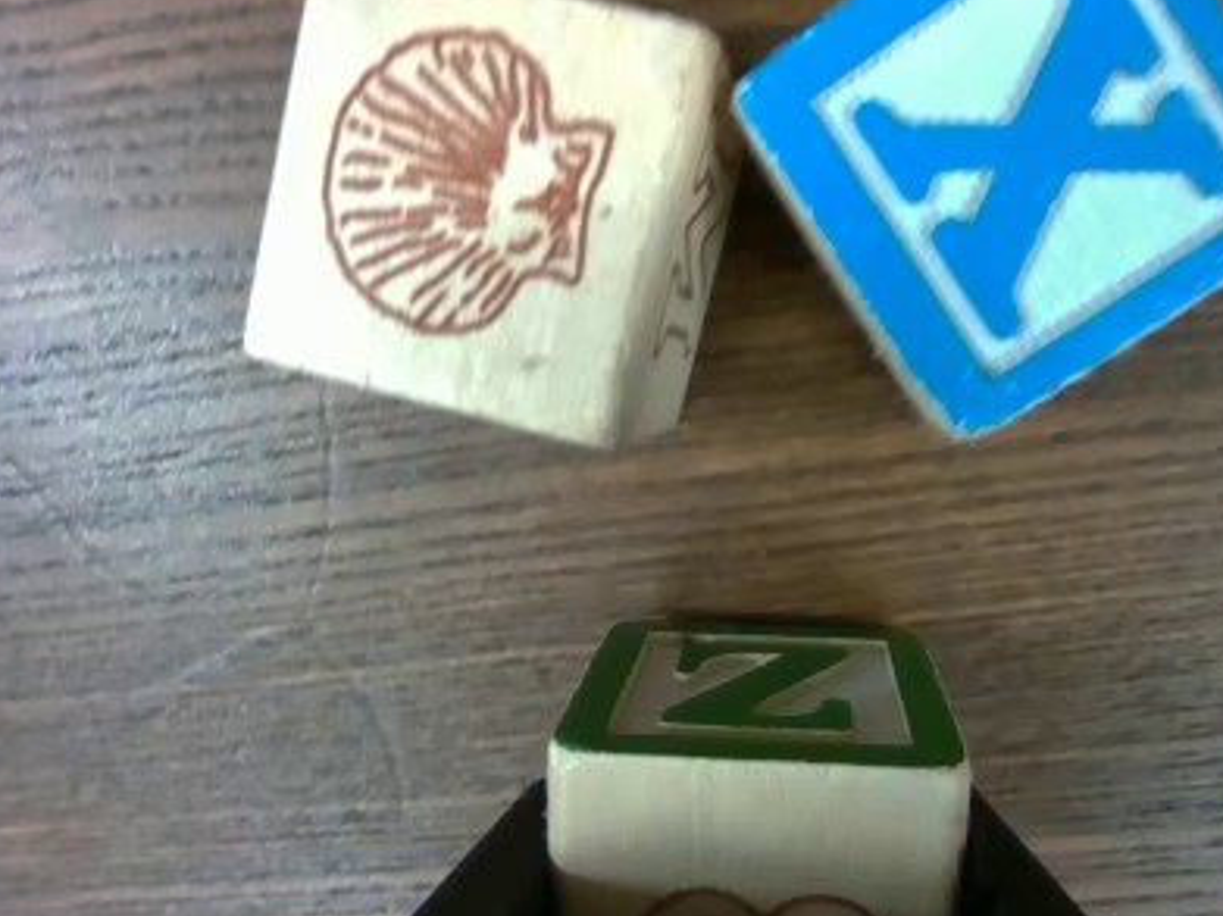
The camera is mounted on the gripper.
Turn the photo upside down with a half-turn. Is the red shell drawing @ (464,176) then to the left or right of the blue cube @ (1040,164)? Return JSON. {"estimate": "right"}
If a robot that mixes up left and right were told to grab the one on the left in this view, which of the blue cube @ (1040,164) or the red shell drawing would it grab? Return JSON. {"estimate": "the blue cube"}
